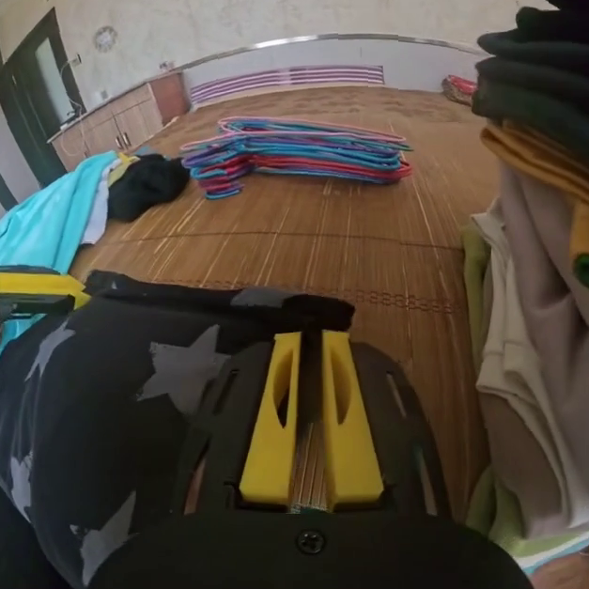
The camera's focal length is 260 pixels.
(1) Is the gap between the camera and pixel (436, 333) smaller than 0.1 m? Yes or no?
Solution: no
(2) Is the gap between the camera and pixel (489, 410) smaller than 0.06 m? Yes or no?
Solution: no
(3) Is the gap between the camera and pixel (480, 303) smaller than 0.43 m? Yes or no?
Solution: yes
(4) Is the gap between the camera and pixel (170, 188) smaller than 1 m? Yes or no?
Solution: yes
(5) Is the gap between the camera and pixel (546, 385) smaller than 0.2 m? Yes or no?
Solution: yes
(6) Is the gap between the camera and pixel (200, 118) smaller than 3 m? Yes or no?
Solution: yes
